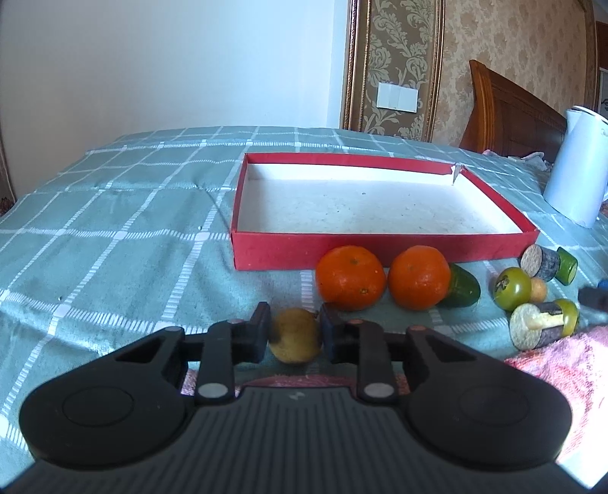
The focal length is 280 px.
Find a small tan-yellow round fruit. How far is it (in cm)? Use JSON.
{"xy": [294, 342], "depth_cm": 12.4}
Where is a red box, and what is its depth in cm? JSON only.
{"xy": [290, 198], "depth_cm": 30.5}
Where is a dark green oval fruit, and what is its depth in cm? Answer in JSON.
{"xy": [465, 290], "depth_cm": 16.7}
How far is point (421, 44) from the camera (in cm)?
74.8
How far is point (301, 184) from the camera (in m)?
0.34
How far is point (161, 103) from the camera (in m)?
0.72
